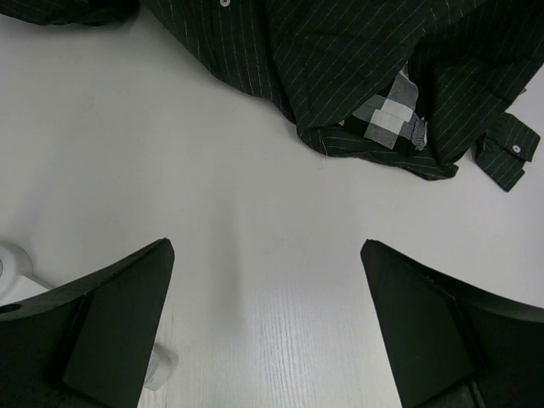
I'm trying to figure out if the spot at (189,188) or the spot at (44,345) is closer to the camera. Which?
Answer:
the spot at (44,345)
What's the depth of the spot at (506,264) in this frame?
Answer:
approx. 40.4 centimetres
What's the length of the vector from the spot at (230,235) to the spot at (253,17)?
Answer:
approx. 23.9 centimetres
